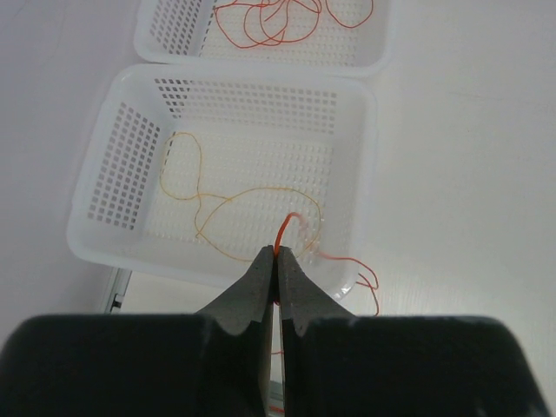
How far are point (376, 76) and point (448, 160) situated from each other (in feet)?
0.54

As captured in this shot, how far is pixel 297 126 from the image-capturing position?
1.591 feet

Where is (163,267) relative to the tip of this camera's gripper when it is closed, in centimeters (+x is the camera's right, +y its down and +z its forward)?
(-12.1, 4.1, 25.0)

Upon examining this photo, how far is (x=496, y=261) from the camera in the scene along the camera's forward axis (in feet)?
1.40

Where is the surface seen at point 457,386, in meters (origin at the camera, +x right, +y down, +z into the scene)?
(0.016, 0.014, 0.029)

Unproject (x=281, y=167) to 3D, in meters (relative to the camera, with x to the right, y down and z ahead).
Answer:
(0.019, -0.073, 0.500)

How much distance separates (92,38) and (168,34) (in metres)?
0.12

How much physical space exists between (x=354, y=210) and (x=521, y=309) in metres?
0.26

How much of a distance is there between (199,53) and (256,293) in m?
0.58

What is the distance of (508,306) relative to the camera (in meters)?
0.41

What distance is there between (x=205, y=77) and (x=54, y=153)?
212mm

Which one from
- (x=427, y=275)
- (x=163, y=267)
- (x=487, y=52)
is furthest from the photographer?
(x=487, y=52)

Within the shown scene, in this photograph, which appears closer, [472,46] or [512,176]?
[512,176]

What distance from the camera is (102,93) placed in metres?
0.47

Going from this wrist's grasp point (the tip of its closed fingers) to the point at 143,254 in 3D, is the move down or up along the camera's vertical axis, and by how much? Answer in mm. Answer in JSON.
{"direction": "down", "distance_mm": 31}

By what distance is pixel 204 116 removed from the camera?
20.85 inches

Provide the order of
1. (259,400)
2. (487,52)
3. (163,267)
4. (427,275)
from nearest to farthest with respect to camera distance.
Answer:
(259,400) → (163,267) → (427,275) → (487,52)

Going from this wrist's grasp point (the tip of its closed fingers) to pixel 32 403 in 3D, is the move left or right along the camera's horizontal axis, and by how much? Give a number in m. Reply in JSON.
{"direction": "left", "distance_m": 0.018}

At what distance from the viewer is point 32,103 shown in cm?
38.2

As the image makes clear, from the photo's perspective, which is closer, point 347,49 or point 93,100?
point 93,100

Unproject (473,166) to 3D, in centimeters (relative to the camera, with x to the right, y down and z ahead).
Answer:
(28.1, -7.0, 45.6)

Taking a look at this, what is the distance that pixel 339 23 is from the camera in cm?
53.7

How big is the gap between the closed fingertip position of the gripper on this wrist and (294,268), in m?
0.04

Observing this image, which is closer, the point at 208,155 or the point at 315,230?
the point at 315,230

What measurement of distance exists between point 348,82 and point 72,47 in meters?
0.34

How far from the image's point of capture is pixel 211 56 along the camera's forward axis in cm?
56.9

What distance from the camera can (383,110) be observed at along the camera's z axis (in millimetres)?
495
